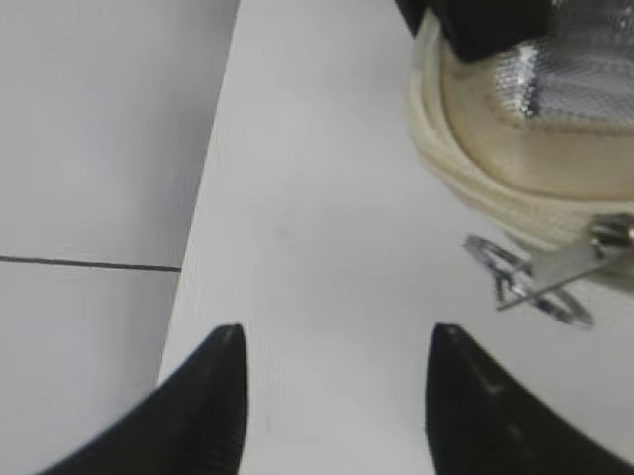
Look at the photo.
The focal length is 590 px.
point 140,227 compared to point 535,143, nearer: point 535,143
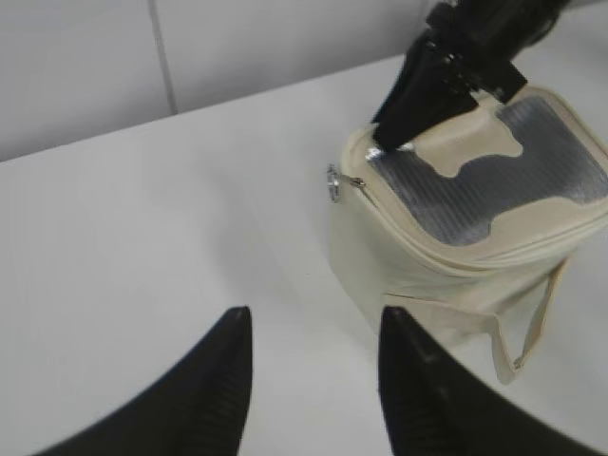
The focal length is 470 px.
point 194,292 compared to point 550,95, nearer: point 550,95
